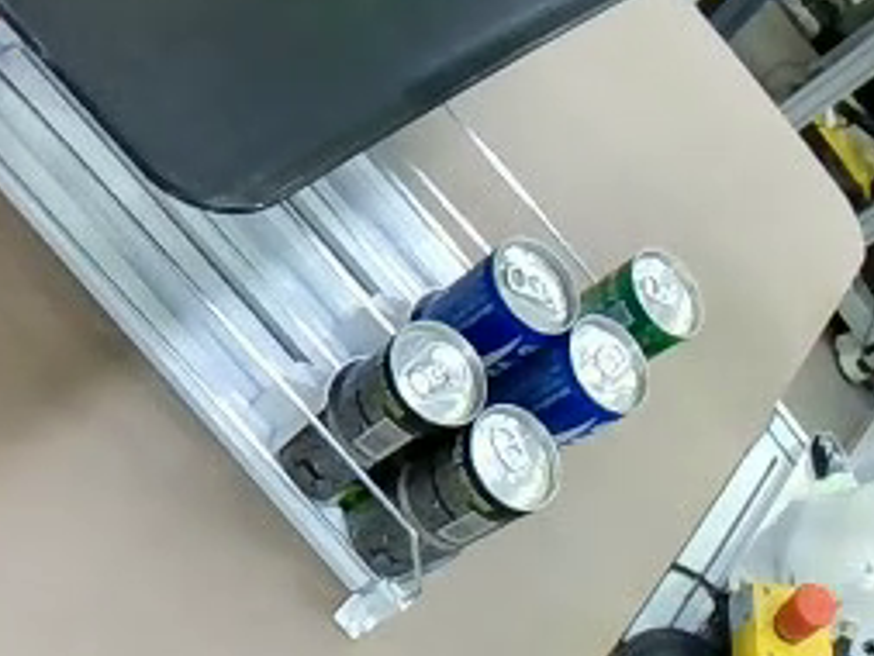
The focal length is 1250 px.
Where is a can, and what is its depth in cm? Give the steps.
Location: (409, 395)
Edge pixels: (353, 364), (403, 451)
Apparent size = sqrt((403 - 353)^2 + (451 - 364)^2) = 100 px
Real size: about 4.7 cm
Distance = focal length * real size / apparent size = 1250 * 4.7 / 100 = 58.8 cm
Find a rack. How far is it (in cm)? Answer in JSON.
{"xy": [247, 309], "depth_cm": 66.8}
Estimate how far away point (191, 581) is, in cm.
60.9
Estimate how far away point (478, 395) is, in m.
0.563
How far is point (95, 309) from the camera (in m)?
0.629
